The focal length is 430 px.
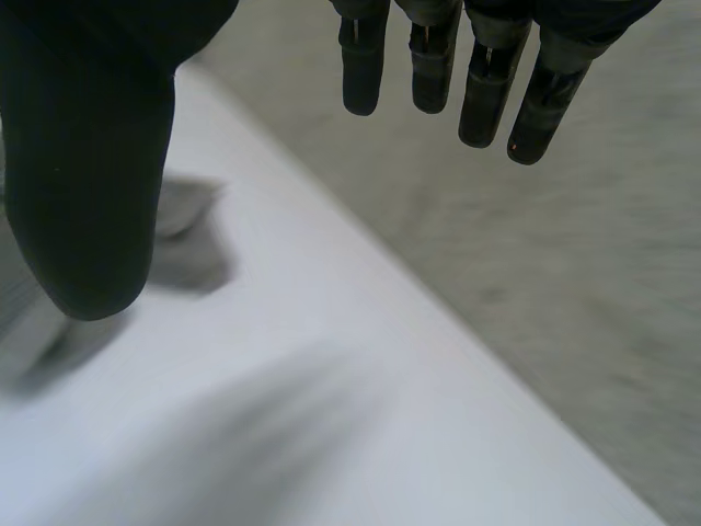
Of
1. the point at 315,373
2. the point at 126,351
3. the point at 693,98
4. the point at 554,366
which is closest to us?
the point at 126,351

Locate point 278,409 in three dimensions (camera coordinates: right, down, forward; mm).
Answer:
(-56, 123, 354)

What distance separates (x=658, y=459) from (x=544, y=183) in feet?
1.314

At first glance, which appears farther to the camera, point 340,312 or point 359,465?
point 340,312

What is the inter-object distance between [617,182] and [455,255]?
239 millimetres

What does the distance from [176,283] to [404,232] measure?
1.354 feet

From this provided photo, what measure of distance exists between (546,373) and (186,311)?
51.6 cm

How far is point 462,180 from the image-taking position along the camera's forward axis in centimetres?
65.9

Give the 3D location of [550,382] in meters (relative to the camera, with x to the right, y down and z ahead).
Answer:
(0.299, 0.182, 0.630)

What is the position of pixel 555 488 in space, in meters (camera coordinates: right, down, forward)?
(0.237, 0.260, 0.485)

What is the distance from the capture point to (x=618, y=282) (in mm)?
570

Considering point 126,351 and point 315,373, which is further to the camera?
point 315,373

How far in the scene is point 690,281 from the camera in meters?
0.530

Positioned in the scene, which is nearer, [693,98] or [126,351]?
[126,351]

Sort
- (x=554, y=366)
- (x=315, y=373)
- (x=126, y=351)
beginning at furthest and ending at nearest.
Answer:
(x=554, y=366) > (x=315, y=373) > (x=126, y=351)

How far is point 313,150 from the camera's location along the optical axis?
2.592 feet

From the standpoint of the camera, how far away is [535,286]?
24.58 inches

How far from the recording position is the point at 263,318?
0.426 meters

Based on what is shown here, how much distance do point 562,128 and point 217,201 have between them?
1.532 feet

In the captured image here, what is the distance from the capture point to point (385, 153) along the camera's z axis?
0.719m

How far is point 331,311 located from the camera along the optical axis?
0.502m

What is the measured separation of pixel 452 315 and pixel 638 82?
394 mm

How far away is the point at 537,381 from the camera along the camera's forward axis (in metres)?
0.639
